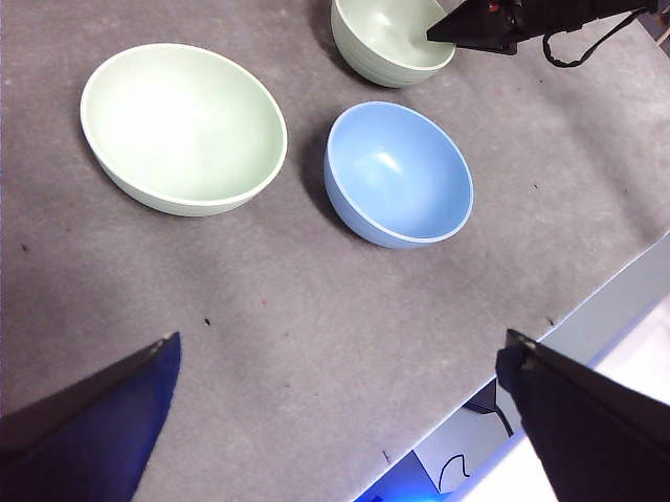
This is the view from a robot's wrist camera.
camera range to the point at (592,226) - 55 cm
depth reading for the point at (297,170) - 42 cm
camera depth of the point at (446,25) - 49 cm
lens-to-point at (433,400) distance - 38 cm
